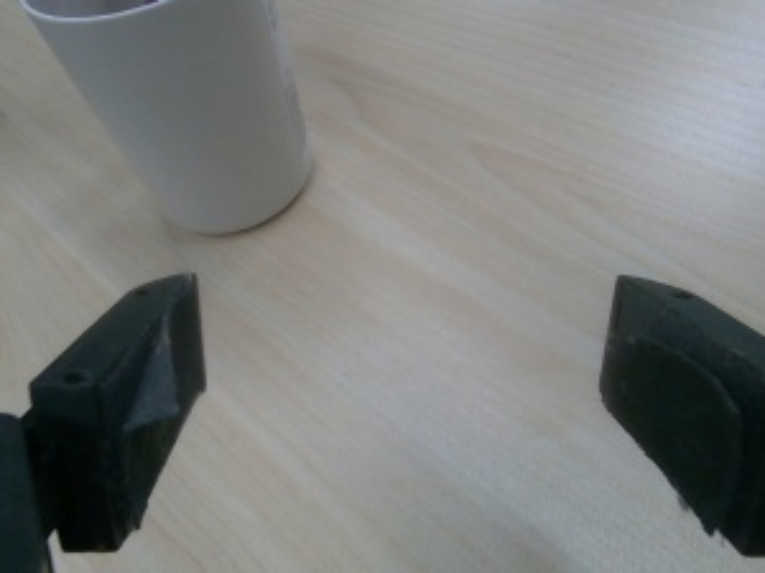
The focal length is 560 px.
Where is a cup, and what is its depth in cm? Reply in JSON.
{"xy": [159, 29], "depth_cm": 15.2}
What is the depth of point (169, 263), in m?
0.224
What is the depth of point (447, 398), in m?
0.172
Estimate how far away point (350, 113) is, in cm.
26.4
